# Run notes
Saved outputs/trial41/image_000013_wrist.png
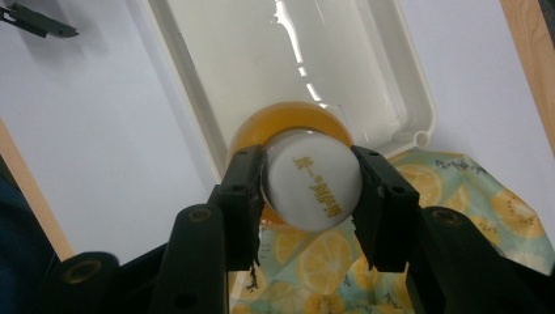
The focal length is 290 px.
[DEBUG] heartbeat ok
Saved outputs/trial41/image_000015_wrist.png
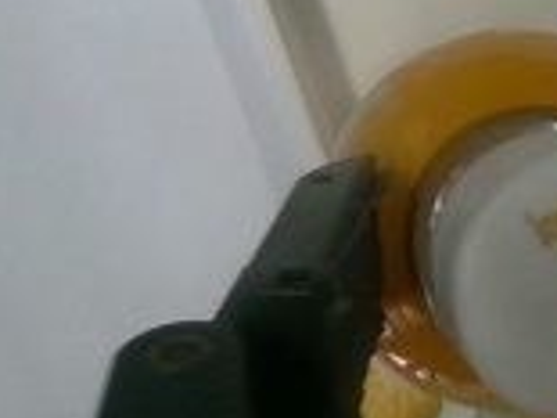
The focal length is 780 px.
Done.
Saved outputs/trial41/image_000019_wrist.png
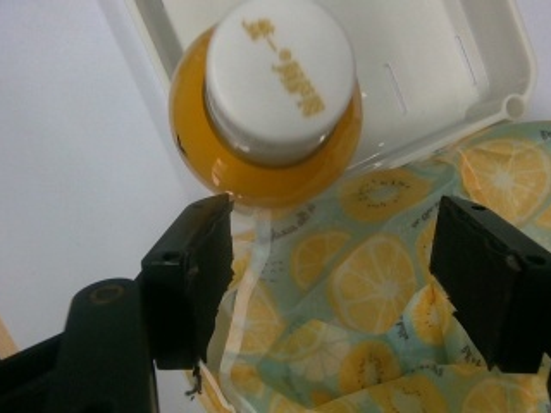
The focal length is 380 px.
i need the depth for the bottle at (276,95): Approximately 0.072 meters.
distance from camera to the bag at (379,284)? Approximately 0.160 meters.
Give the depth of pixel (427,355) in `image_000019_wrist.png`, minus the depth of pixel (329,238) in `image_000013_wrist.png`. 0.044 meters.
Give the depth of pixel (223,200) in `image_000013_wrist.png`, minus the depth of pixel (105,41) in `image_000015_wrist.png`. -0.170 meters.
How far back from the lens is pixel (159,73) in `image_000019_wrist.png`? Approximately 0.214 meters.
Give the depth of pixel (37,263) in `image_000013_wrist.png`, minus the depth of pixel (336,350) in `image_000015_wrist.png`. 0.227 meters.
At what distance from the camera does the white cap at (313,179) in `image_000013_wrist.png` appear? Approximately 0.091 meters.
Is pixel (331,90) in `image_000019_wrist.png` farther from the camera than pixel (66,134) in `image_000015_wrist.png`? Nope.
